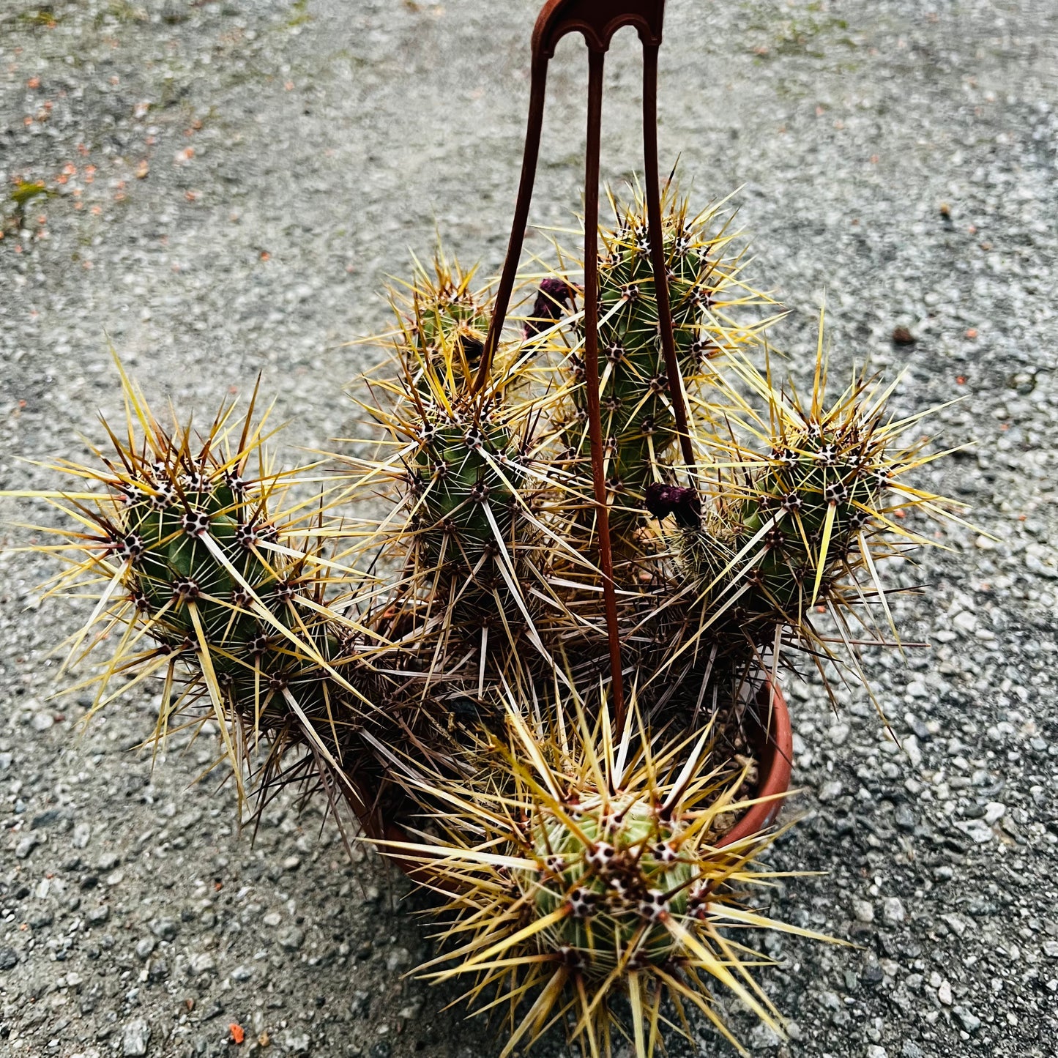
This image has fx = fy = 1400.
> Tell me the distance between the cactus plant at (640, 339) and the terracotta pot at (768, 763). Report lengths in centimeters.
Roughly 16.8 cm
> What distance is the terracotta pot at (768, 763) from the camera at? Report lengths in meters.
Roughly 0.530 m
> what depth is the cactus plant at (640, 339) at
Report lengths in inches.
Roughly 19.2 in
